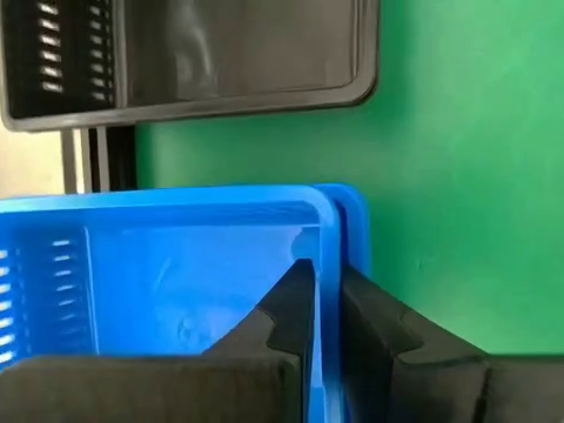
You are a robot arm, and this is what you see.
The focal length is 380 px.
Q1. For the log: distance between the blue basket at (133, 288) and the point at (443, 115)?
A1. ~6.5 in.

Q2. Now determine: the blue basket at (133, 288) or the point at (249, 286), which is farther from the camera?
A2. The blue basket at (133, 288).

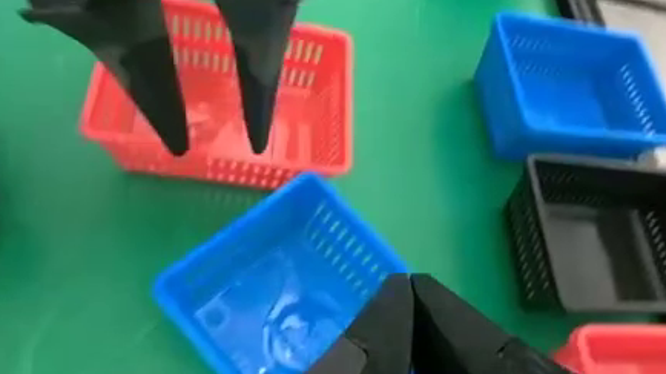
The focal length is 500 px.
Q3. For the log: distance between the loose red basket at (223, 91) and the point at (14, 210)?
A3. ~6.0 in.

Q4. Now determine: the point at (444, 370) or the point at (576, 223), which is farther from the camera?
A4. The point at (576, 223).

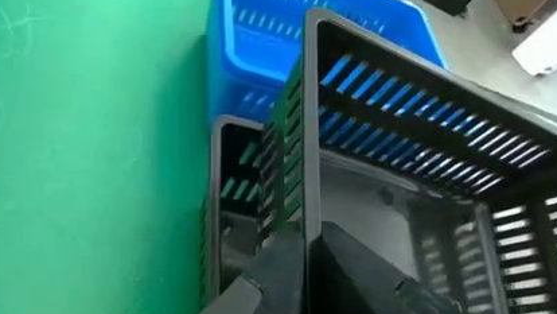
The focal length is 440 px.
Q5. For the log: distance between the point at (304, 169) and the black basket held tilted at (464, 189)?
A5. ~5.8 in.

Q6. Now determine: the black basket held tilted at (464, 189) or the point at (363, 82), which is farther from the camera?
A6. The black basket held tilted at (464, 189).

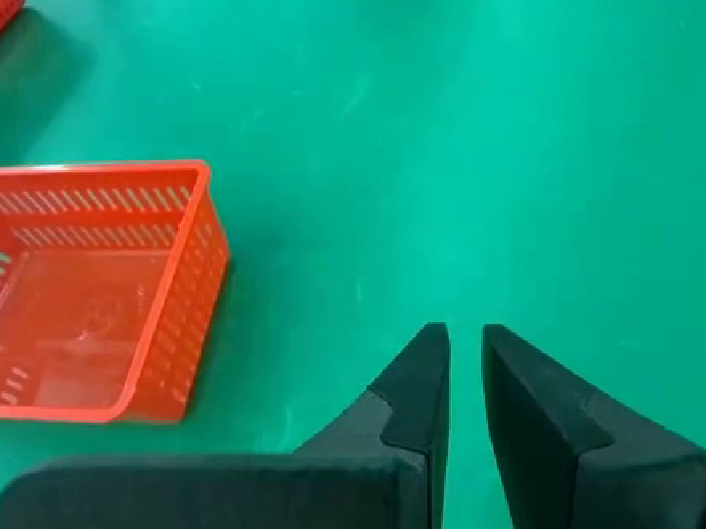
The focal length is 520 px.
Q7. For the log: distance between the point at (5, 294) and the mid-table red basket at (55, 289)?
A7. ~1.1 in.

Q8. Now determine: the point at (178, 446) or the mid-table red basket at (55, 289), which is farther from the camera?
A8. The mid-table red basket at (55, 289).

